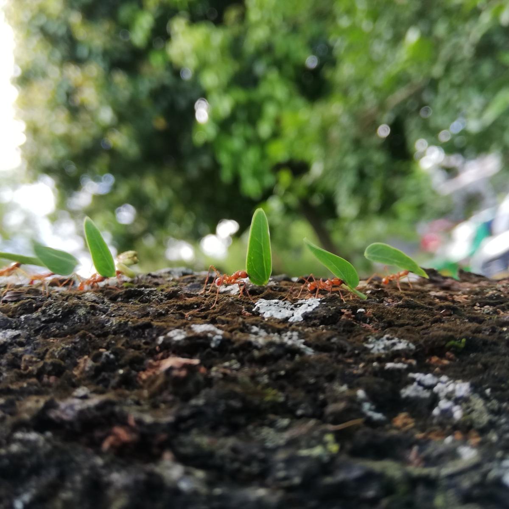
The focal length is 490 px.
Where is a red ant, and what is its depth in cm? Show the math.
Position in the image: (321, 285)
Opposite edges: (290, 288), (344, 283)
Size in the image = √((344 − 290)² + (288 − 283)²) = 54 px
True size ≈ 1.2 cm
Depth = focal length × true size ÷ size in the image = 490 × 1.2 ÷ 54 = 10.9 cm
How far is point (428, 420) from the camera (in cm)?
7.5
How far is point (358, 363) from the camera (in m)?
0.083
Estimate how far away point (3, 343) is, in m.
0.090
